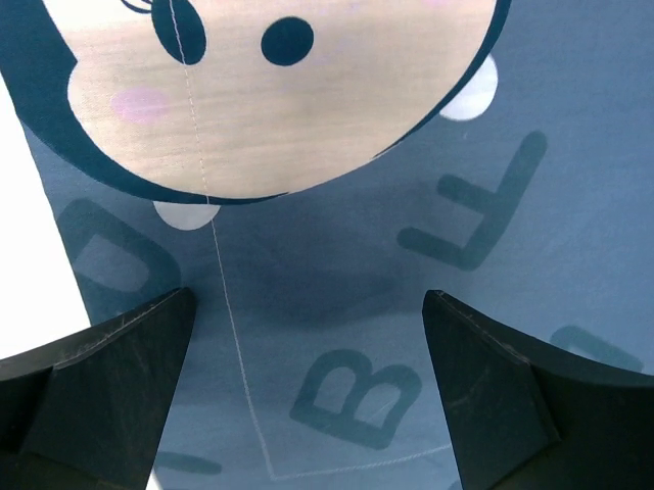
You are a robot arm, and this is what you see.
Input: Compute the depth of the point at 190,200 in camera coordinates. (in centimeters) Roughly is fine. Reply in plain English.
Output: The distance between the lens and the point at 190,200 is 13 cm.
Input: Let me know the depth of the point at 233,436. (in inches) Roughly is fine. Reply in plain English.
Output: The estimated depth of the point at 233,436 from the camera is 7 in.
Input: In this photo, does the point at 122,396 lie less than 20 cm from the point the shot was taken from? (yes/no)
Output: Yes
